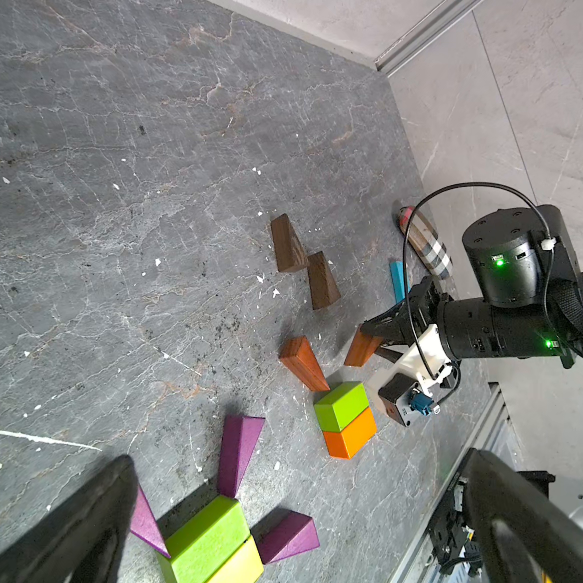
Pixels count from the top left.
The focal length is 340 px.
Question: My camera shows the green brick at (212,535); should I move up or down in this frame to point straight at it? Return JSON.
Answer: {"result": "down"}

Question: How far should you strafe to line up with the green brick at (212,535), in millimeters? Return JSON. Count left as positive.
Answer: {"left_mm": 67}

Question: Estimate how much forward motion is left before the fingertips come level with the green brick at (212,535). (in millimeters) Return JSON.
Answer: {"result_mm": 82}

